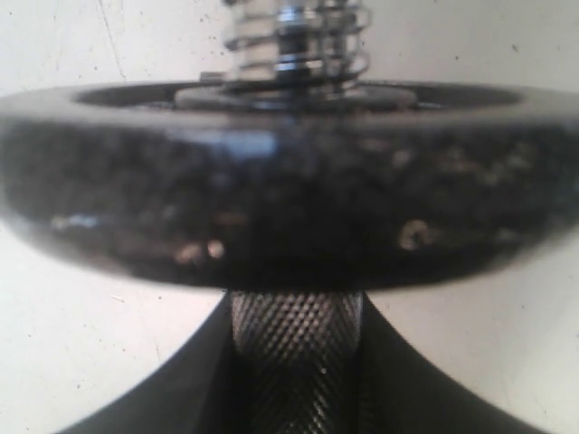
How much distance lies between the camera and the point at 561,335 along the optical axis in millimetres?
149

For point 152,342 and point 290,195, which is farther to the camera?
point 152,342

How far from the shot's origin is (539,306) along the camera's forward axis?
14.9cm

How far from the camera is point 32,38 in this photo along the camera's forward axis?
0.147m

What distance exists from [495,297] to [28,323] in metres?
0.169

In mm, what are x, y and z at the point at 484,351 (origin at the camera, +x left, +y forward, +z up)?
(-67, 153, -52)

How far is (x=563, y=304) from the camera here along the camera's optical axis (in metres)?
0.148

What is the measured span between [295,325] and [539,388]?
12.3cm

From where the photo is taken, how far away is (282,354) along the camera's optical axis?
0.238ft

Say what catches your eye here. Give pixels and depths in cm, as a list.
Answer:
- knurled bar (294, 347): 7.3 cm
- fitted disc (289, 190): 6.2 cm

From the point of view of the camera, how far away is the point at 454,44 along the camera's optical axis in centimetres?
14.0

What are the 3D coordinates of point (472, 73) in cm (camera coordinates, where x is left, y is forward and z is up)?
(-5.8, 14.1, 3.9)

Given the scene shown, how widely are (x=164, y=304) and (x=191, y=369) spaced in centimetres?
8.9

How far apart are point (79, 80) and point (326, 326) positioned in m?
0.119

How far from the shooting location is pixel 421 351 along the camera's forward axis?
155 millimetres

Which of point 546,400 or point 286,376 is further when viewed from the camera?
point 546,400

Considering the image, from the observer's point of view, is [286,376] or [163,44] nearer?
[286,376]

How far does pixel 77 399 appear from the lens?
17.1 centimetres
